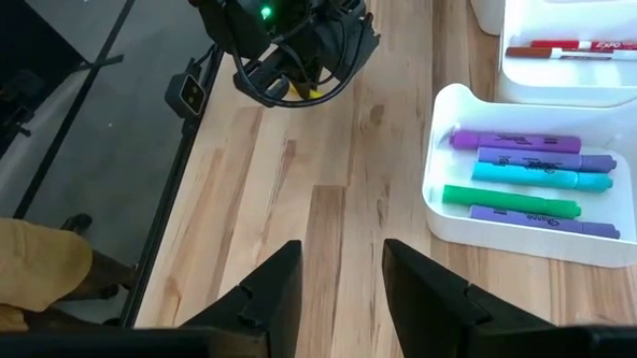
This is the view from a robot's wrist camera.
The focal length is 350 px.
[request] gripper pushed 14 cm where it points... still short of the purple marker seen at x=465, y=139?
[1] No
[2] Yes
[reply] [2] Yes
[request] gripper pushed 70 cm where it points... still short of the red marker seen at x=580, y=44?
[1] Yes
[2] No
[reply] [2] No
[request] Need to know: does aligning with the red marker seen at x=580, y=44 require a leftward move of the jaws?
[1] Yes
[2] No
[reply] [2] No
